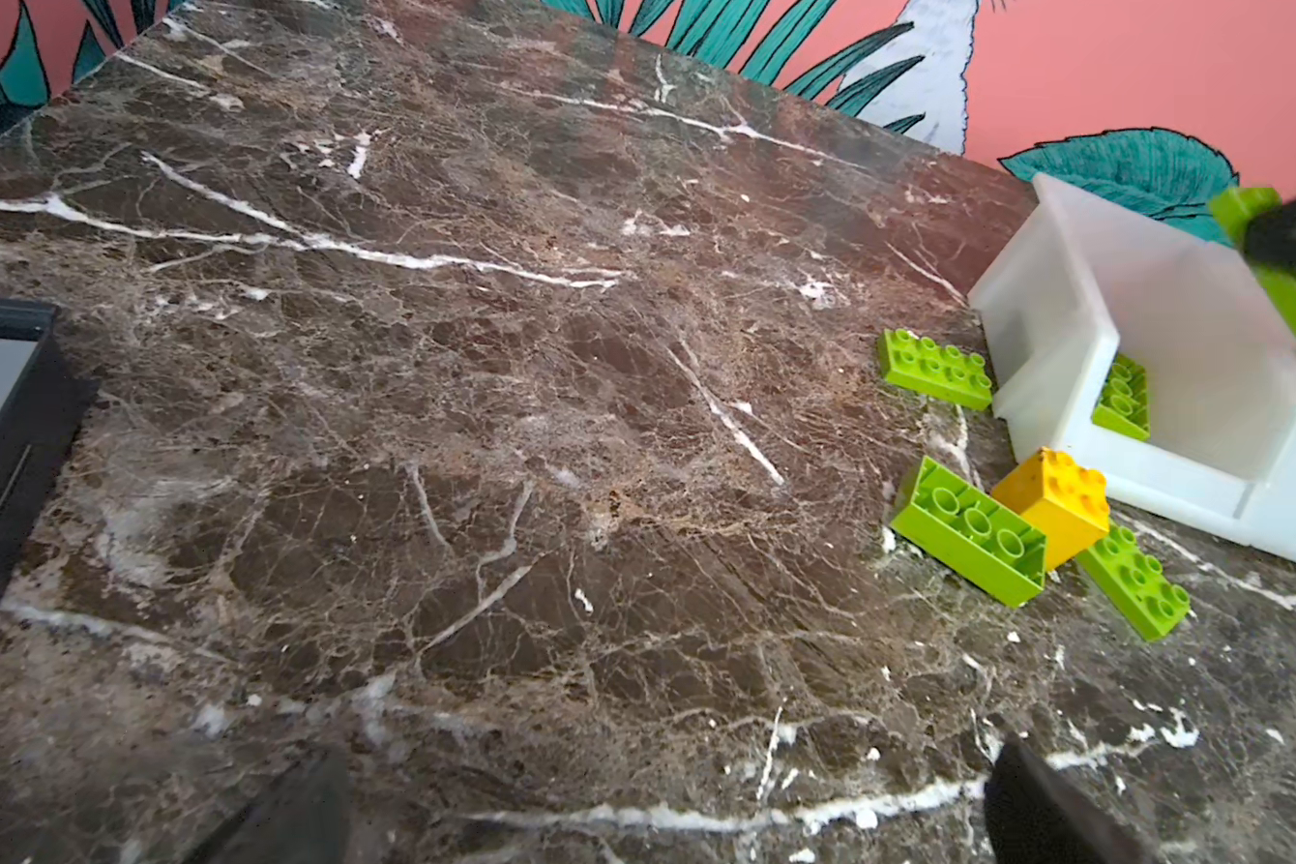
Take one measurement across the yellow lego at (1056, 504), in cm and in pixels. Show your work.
Physical size ≈ 4.1 cm
Endpoints: (1030, 524), (1099, 472)
Size in pixels = sqrt((1099 - 1030)^2 + (524 - 472)^2) = 86 px
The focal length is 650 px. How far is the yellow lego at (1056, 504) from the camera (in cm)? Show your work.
Depth = focal length * physical size / size in pixels = 650 * 4.1 / 86 = 31.0 cm
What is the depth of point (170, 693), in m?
0.188
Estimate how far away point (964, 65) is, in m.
0.567
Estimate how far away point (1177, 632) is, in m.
0.317
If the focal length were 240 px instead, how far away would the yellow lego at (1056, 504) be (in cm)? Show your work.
Depth = focal length * physical size / size in pixels = 240 * 4.1 / 86 = 11.4 cm
